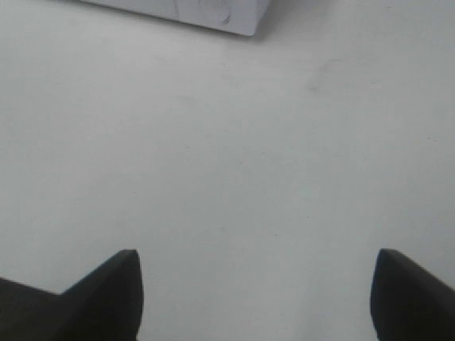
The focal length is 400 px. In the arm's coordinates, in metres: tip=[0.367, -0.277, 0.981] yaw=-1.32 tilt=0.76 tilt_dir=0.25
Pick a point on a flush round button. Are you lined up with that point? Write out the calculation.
Flush round button: at (221, 16)
Going straight down, the gripper lands at: (245, 318)
Offset right in the image: about -0.029 m
Offset up in the image: about 0.316 m
Image right, in the arm's axes = (cos(yaw), sin(yaw)) = (cos(-1.32), sin(-1.32)) = (0.248, -0.969)
Image up, in the arm's axes = (-sin(yaw), cos(yaw)) = (0.969, 0.248)
Move = offset right * image right + offset up * image up = -0.029 * (0.248, -0.969) + 0.316 * (0.969, 0.248) = (0.299, 0.106) m
Goal = tip + move = (0.367, -0.277) + (0.299, 0.106) = (0.666, -0.171) m
Distance to move = sqrt(0.299^2 + 0.106^2) = 0.317 m
Lined up (within 0.02 m)? 0.317 >= 0.02, so no
